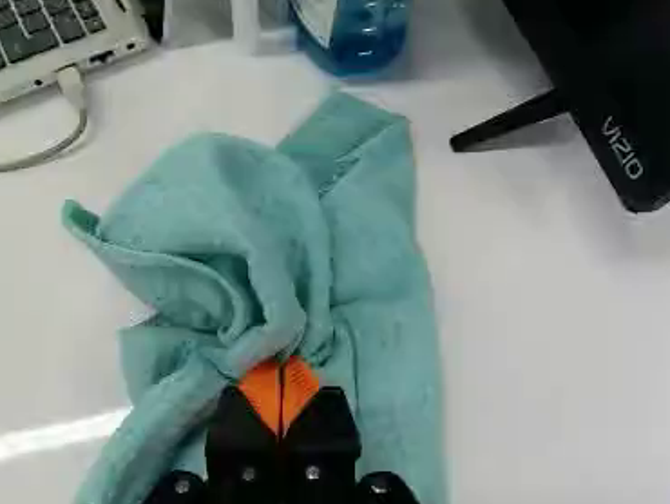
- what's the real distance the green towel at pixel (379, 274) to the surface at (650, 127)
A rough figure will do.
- Somewhere around 0.13 m.
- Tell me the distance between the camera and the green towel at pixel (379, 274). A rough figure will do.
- It's roughly 0.21 m from the lens.
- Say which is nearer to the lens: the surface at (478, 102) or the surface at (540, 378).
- The surface at (540, 378) is nearer.
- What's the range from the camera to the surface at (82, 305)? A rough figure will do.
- Approximately 0.21 m.
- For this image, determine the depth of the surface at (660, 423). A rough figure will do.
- The depth is 0.22 m.
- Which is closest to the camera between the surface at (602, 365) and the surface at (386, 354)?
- The surface at (386, 354) is nearer.
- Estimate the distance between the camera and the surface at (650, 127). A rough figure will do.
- Around 0.21 m.
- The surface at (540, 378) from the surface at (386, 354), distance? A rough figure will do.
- Estimated: 0.09 m.
